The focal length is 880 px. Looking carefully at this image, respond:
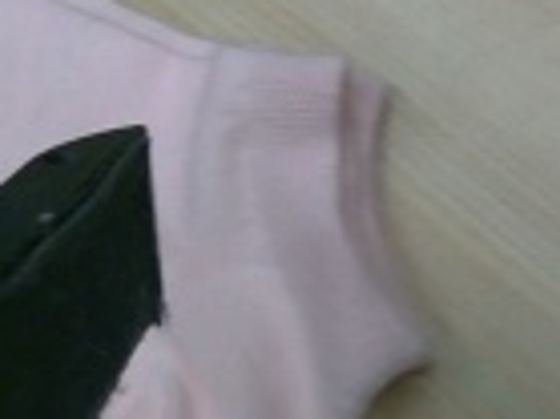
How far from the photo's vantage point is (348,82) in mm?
193

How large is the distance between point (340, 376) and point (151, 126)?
69 millimetres

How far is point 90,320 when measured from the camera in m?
0.084

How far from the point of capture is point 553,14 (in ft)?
0.615

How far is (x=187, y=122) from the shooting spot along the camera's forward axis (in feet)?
0.648

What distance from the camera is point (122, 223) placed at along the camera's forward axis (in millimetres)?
89

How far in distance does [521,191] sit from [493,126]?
0.016m

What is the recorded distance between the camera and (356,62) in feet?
0.637

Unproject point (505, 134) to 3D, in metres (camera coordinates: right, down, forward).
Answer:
(0.048, -0.016, 0.181)

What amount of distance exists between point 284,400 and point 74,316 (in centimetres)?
9.9

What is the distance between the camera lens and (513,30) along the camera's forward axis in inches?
7.41

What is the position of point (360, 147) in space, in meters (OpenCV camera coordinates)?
(0.018, -0.014, 0.188)

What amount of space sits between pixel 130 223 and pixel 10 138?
0.402 feet

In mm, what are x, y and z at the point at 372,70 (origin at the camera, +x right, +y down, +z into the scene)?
(21, -31, 193)

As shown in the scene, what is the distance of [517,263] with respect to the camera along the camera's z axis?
17.3 cm

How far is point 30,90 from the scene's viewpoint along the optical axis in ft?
0.681

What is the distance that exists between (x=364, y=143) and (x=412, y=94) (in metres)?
0.015

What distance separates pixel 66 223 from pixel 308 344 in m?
0.103
